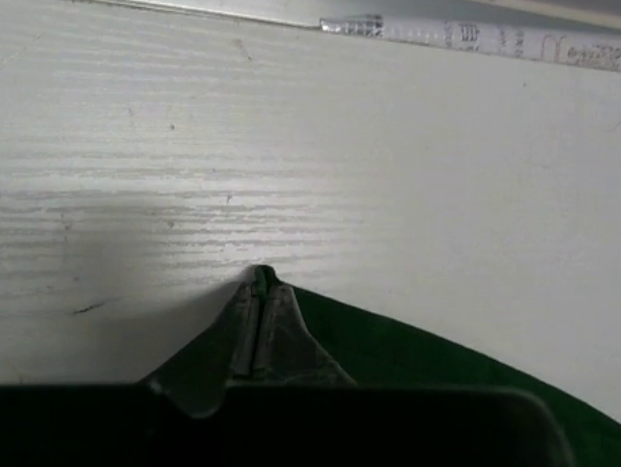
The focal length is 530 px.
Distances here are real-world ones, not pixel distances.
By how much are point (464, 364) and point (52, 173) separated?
0.14 meters

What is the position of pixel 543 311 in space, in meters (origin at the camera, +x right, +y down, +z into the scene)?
(0.080, 0.027, 0.186)

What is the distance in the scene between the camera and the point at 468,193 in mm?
177

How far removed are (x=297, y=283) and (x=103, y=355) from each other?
57mm

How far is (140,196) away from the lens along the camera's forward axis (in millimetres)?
142

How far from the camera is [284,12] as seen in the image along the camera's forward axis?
0.545 ft

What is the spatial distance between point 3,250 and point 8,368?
1.17 inches

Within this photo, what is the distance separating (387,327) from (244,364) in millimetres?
83

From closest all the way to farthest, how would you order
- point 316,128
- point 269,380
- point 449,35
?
1. point 269,380
2. point 316,128
3. point 449,35

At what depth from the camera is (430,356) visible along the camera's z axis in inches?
6.62

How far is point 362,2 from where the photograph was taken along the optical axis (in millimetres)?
178

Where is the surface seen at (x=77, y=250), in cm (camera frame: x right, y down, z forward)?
(-6.1, 0.4, 13.6)

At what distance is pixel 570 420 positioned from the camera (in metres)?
0.18

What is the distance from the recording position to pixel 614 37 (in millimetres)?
212

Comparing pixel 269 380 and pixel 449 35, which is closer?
pixel 269 380

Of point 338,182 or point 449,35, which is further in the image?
point 449,35

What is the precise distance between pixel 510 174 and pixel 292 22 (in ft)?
0.29

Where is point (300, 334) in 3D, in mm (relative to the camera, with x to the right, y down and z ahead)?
(-2, 20, 104)

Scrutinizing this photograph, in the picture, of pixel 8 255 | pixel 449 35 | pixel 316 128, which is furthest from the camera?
pixel 449 35

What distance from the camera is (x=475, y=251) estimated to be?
0.582 feet

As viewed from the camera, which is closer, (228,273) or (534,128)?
(228,273)

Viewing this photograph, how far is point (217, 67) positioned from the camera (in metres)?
0.15

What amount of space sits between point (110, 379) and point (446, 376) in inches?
3.99
